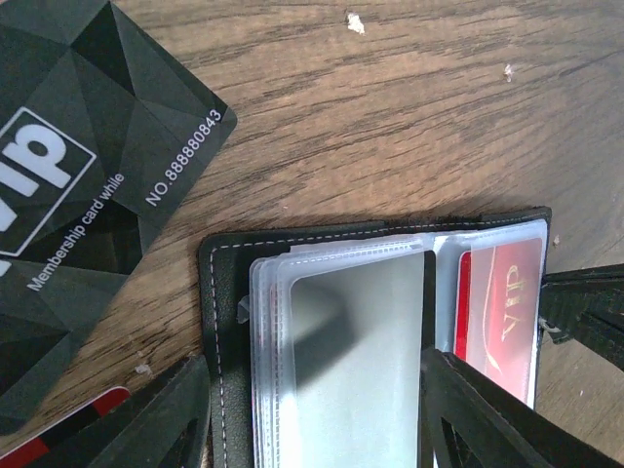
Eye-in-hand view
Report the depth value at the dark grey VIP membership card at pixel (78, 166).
0.079 m.
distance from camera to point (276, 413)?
0.096 m.
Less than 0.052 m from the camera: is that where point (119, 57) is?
No.
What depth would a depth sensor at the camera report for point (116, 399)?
0.088 m.
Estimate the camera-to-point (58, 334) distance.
0.080 m.
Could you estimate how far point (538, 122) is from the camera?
0.166 m.
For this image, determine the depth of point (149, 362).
0.091 m.
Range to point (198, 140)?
0.091 m.
